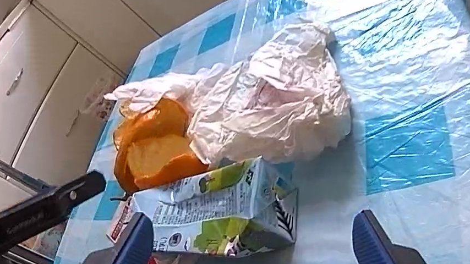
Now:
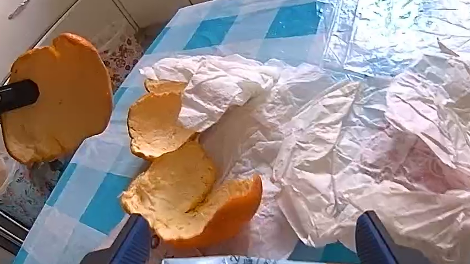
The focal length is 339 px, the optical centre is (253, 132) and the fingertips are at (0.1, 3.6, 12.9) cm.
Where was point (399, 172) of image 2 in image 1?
[256, 104]
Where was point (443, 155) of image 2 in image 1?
[279, 84]
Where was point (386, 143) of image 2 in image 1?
[254, 92]
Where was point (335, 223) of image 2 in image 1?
[221, 145]
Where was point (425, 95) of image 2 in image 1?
[276, 54]
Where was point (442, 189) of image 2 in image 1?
[279, 104]
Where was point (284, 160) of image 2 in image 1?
[193, 120]
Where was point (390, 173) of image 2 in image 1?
[252, 107]
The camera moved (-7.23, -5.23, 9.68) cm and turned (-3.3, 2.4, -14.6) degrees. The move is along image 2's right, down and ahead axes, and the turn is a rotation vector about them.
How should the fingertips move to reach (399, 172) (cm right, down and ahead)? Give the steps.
Match in image 1: (256, 104)
Lens distortion: large, but it mostly cancels out here
Without the rotation = (256, 104) rotated by (3.3, -2.4, 14.6) degrees = (251, 84)
Disparity in x = 251 − 399 = -148 px
Pixels from centre = 251 − 253 = -2 px
Depth = (focal length × move right − pixels from centre × move ahead) ÷ disparity = (339 × (-7.23) − (-2) × 9.68) ÷ (-148) = (-2450.97 − (-19.36)) ÷ (-148) = -2431.61 ÷ (-148) = 16.4 cm
Right of the camera ≈ 7.6 cm
Down from the camera ≈ 2.1 cm
From the fingertips = (right, down, depth) − fingertips = (7.6, 2.1, 16.4) − (0.1, 3.6, 12.9) = (7.5, -1.5, 3.5) cm
Between the fingers? no
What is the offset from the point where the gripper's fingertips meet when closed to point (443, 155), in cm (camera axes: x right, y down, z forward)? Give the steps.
Match in image 1: (279, 84)
Lens distortion: too large to triangulate
Depth ≈ 14.4 cm
Right of the camera ≈ 9.1 cm
Down from the camera ≈ 1.1 cm
From the fingertips = (right, down, depth) − fingertips = (9.1, 1.1, 14.4) − (0.1, 3.6, 12.9) = (9.0, -2.5, 1.5) cm
Between the fingers? no
